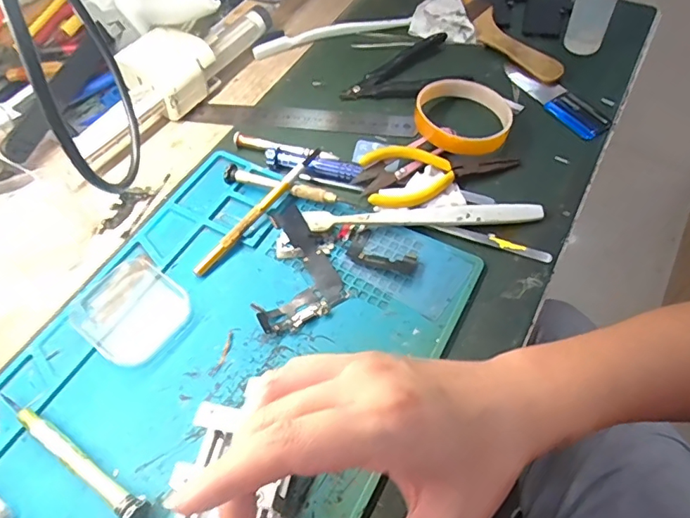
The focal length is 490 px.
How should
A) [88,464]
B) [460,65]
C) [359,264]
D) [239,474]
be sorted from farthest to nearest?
1. [460,65]
2. [359,264]
3. [88,464]
4. [239,474]

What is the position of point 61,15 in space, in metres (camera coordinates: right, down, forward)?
(-0.290, -0.250, 0.528)

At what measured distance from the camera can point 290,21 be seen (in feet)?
1.805

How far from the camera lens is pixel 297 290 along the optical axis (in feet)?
1.175

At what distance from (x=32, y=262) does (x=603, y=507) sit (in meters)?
0.557

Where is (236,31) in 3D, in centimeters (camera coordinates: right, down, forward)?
(-10.2, -21.6, 47.7)

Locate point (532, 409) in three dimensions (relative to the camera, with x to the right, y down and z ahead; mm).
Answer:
(85, 68, 219)

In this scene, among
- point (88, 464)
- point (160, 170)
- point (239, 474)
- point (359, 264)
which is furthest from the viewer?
point (160, 170)

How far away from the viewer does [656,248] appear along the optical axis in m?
1.112

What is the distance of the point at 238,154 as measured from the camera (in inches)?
16.97

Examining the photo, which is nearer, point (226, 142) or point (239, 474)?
point (239, 474)

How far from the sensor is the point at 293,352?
0.333 m

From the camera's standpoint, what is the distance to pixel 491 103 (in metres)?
0.434

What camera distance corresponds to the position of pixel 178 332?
13.69 inches

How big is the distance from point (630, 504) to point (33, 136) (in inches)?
25.69

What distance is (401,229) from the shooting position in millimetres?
376

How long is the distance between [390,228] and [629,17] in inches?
13.53

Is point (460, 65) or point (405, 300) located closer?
point (405, 300)

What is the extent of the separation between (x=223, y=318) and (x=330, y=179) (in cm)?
14.1

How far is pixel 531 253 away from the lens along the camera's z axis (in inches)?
13.87

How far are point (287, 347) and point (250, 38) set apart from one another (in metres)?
0.321

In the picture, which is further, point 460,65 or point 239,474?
point 460,65

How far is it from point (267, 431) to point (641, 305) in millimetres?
1133
